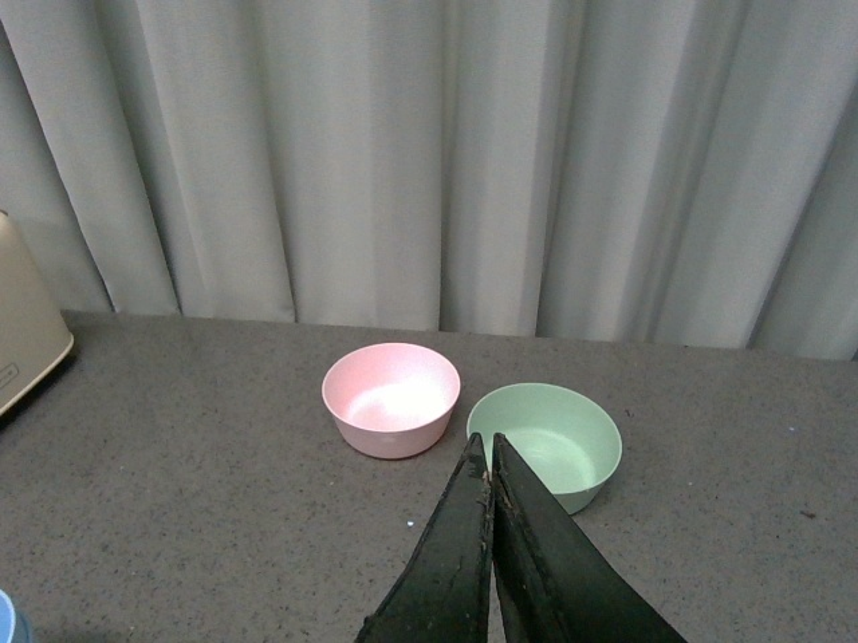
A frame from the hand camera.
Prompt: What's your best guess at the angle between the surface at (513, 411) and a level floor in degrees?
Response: 71 degrees

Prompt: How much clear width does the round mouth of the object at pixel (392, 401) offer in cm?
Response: 11.4 cm

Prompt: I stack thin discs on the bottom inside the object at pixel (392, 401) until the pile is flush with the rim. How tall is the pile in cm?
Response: 4.4 cm

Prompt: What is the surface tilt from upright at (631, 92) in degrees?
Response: 2 degrees

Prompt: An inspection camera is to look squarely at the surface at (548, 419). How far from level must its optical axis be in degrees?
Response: 21 degrees

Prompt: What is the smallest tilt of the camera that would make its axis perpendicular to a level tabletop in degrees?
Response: 58 degrees

